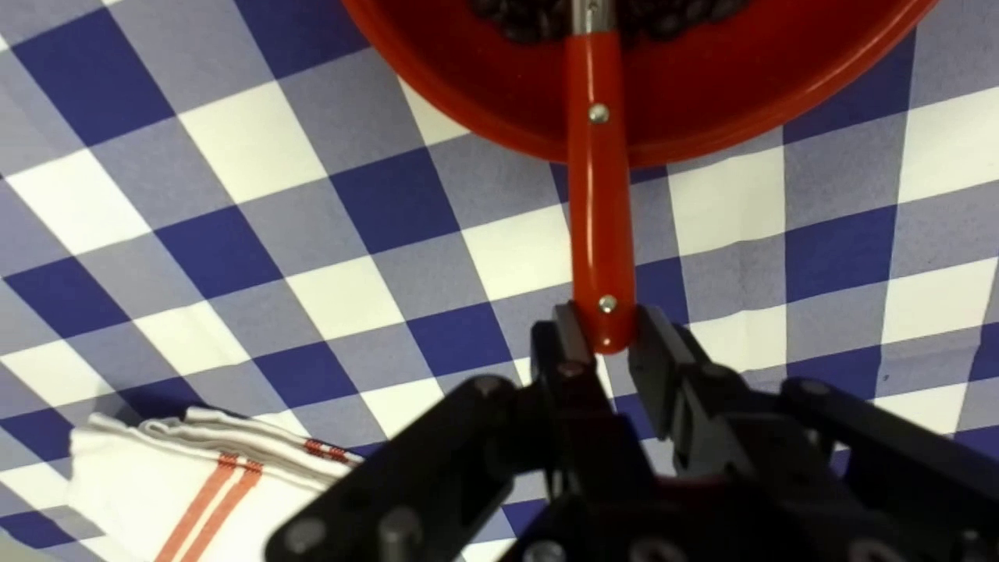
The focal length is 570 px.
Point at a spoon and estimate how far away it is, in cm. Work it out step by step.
Location: (600, 176)
Edge pixels: (568, 178), (628, 175)
Apparent span = sqrt((628 - 568)^2 + (178 - 175)^2) = 60 px
Actual span: about 1.7 cm
Distance from the camera = focal length * actual span / apparent span = 570 * 1.7 / 60 = 16.1 cm
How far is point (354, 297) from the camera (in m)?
0.269
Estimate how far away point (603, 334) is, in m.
0.162
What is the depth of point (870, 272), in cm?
25.2
